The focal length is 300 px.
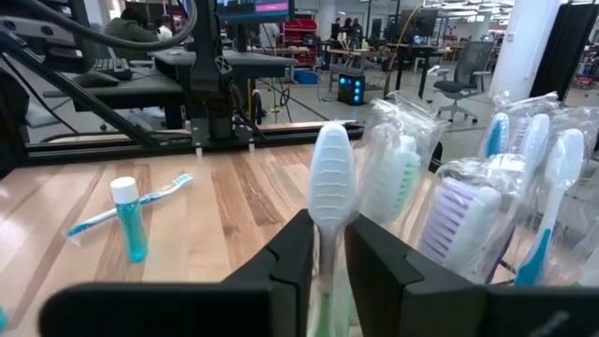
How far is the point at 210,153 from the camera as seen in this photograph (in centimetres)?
63.4

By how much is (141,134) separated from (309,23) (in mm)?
5426

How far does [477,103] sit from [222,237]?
19.090 feet

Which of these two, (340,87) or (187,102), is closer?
(187,102)

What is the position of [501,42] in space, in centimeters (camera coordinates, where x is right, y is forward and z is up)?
(347.9, 519.2, 219.7)

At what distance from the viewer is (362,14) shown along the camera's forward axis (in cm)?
507.0

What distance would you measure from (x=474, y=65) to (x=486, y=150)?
14.415 feet

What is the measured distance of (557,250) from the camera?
0.161 meters

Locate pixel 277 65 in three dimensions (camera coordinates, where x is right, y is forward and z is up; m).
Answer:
(-0.085, 1.156, 0.396)

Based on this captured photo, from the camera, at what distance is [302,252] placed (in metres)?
0.073

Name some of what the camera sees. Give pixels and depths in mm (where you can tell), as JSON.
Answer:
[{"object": "small blue bottle", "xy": [129, 220], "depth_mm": 316}, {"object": "loose toothbrush", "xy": [144, 199]}]

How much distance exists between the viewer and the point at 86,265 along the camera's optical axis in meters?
0.325

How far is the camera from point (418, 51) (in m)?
4.840

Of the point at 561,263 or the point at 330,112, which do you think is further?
the point at 330,112

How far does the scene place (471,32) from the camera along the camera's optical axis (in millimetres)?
5019

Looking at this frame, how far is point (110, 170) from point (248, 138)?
26.9 centimetres

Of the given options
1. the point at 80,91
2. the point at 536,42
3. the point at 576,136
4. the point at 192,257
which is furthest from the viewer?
the point at 536,42

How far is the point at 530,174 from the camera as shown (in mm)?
173
